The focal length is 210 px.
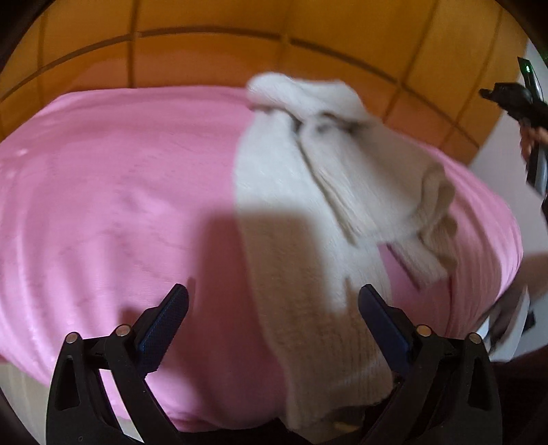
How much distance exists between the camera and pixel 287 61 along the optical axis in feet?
1.43

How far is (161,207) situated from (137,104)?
31.8 cm

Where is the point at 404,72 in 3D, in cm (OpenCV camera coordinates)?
(42.4, -51.0, 45.5)

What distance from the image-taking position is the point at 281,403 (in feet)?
0.34

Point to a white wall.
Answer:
(507, 144)

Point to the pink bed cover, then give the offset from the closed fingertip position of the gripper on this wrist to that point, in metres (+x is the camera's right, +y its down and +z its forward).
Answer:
[120, 205], offset (-0.152, -0.054, 0.032)

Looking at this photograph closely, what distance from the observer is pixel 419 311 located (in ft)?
0.60

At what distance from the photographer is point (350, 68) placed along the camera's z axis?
1.506ft

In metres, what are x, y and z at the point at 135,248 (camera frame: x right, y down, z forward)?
(-0.118, 0.019, 0.146)

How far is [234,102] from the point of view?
0.38 metres

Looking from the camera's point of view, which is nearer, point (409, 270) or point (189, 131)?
point (409, 270)

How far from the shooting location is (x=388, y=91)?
1.725ft

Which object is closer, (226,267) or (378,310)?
(378,310)

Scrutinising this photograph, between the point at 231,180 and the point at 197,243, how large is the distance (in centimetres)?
9.0

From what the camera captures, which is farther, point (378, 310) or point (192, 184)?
point (192, 184)

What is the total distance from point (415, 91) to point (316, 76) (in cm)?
39.5

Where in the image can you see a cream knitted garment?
(308, 212)

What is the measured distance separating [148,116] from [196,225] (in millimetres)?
274

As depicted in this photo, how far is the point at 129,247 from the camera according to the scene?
0.14 meters

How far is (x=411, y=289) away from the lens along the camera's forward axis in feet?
0.65
